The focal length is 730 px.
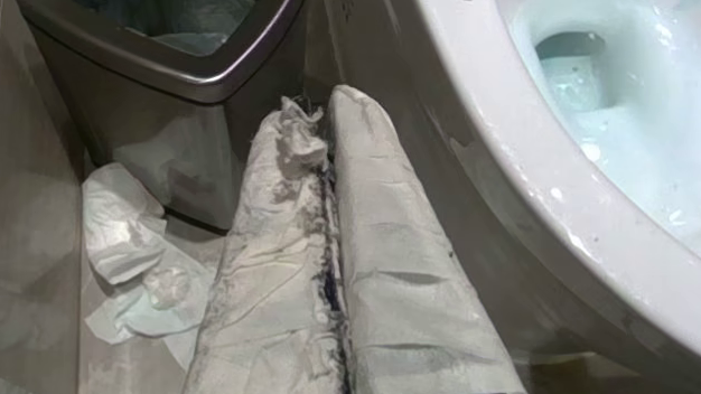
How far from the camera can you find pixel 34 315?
647mm

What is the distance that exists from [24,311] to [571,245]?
18.43 inches

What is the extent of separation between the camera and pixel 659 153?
0.65m

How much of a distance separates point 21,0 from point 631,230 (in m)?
0.52

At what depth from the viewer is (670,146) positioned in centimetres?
65.1

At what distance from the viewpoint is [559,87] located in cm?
71.1

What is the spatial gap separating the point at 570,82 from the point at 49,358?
563mm

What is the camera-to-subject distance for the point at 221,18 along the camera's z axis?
76.8 centimetres

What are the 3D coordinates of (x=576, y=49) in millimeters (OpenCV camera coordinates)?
(211, -141, 720)

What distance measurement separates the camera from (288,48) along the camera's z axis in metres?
0.67

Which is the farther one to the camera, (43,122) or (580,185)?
(43,122)

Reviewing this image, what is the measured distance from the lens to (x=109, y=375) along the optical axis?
0.79 meters

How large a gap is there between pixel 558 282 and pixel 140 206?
55.4cm

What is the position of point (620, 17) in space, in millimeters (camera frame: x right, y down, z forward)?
(244, -166, 697)

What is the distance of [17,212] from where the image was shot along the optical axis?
2.061 ft

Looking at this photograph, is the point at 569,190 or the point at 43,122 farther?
the point at 43,122

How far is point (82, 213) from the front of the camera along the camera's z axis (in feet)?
2.85

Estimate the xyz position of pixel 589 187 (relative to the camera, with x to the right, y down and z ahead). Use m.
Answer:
(0.127, -0.006, 0.416)

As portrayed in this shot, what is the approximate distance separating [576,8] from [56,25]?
1.533 ft

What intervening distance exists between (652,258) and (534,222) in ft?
0.19
